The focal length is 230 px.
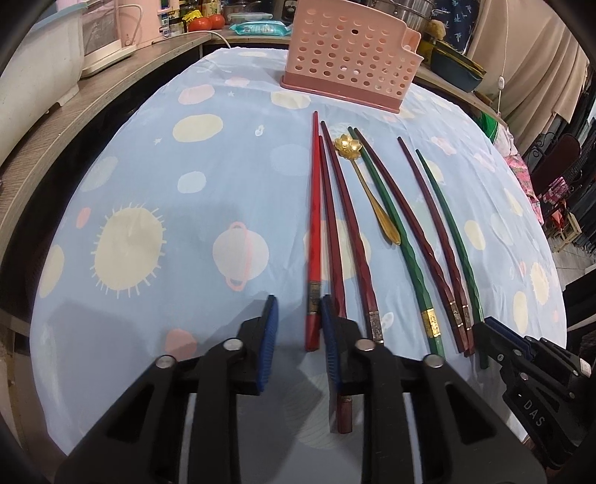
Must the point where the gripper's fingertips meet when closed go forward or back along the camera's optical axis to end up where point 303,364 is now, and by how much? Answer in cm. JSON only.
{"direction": "back", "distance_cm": 1.9}

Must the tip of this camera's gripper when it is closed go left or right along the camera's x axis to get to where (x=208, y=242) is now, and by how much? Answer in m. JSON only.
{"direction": "left", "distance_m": 0.057}

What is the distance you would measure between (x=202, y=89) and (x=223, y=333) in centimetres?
29.3

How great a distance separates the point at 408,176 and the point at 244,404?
230 mm

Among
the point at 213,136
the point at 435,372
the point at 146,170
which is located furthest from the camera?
the point at 213,136

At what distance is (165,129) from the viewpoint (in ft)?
0.62

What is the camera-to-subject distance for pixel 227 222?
147 mm

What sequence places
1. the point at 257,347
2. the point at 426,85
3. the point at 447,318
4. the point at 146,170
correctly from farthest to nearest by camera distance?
1. the point at 426,85
2. the point at 146,170
3. the point at 447,318
4. the point at 257,347

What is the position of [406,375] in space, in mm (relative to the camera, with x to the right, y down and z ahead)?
(38, 48, 64)

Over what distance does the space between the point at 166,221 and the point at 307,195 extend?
105mm

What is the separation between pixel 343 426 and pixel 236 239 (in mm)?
130

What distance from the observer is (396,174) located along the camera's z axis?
0.661 ft

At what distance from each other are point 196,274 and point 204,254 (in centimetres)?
1.3

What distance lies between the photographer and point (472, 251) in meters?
0.17

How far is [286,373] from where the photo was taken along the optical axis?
10.7 cm

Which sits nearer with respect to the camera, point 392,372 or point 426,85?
point 392,372

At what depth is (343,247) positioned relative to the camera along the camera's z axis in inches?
5.97

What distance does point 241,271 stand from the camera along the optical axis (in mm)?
132

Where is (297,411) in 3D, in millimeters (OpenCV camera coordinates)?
(0, 90, 97)

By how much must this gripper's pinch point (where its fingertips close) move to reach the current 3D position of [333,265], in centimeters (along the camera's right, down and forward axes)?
(2.2, -2.0, 1.3)

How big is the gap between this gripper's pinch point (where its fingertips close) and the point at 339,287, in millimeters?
26

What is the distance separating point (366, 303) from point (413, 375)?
0.224ft

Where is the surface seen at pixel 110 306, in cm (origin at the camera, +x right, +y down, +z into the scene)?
(-12.0, 4.2, 10.4)

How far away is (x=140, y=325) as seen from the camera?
10.4 cm

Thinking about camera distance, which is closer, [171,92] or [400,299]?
[400,299]

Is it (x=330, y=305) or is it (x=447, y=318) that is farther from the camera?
(x=447, y=318)

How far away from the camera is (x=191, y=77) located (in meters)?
0.26
